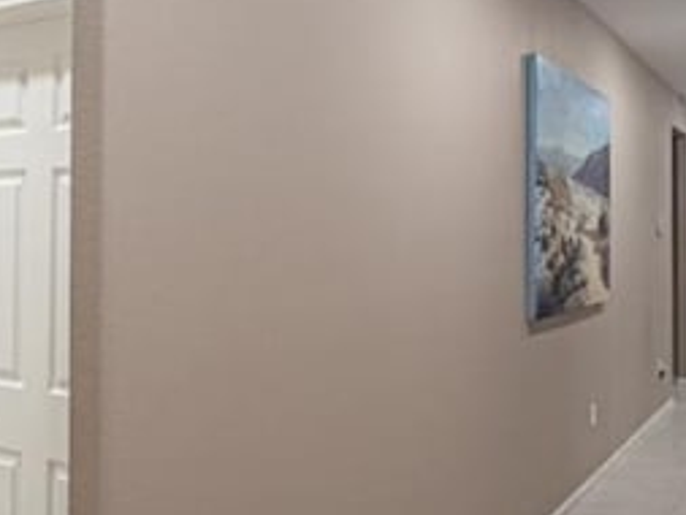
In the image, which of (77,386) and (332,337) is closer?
(77,386)

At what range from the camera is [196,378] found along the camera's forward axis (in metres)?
1.94

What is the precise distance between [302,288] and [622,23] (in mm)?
3807

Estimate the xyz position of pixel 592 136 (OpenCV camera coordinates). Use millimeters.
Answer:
(1306, -647, 4827)

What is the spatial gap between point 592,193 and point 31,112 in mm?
3215

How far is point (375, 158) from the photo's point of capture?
8.84 ft

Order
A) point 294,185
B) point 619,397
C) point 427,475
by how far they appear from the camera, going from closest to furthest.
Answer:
1. point 294,185
2. point 427,475
3. point 619,397

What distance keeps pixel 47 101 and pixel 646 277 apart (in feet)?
16.6

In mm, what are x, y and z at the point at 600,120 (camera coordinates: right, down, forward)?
(1400, -761, 5005)

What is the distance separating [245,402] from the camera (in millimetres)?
2109

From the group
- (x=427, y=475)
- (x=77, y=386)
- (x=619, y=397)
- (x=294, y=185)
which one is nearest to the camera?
(x=77, y=386)

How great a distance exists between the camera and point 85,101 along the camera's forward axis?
169 cm

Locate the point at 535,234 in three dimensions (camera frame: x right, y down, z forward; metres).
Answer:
(0.82, -0.11, 3.97)

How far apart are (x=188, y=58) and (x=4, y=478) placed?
4.68 ft

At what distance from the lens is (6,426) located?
2577 millimetres

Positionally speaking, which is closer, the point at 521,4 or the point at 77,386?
the point at 77,386

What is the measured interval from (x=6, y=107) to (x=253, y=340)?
1075 millimetres

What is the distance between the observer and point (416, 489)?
3001mm

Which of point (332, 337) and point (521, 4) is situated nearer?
point (332, 337)

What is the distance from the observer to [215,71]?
6.47ft

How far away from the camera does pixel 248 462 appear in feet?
6.98

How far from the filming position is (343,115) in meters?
2.51

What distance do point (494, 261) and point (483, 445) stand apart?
71 centimetres
